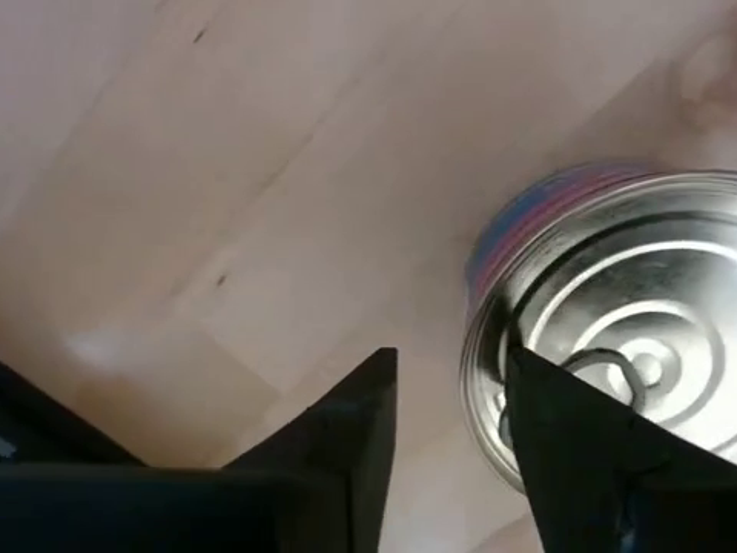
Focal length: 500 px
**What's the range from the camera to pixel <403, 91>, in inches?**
About 5 inches from the camera.

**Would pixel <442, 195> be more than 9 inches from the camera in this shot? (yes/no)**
no

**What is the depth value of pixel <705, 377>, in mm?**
It's 99 millimetres away.

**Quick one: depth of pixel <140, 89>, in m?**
Maybe 0.12 metres.

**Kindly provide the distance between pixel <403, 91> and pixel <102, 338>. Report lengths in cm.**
My estimate is 11 centimetres.

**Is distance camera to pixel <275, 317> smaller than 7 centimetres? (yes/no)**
no

